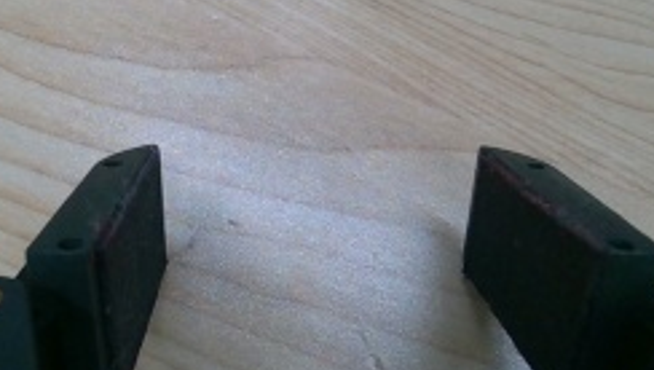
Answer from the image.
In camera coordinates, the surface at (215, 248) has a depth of 10.8 centimeters.
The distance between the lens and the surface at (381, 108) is 12.7 centimeters.
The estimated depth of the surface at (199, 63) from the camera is 12.8 centimeters.
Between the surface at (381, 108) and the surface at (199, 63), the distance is 4.1 centimeters.
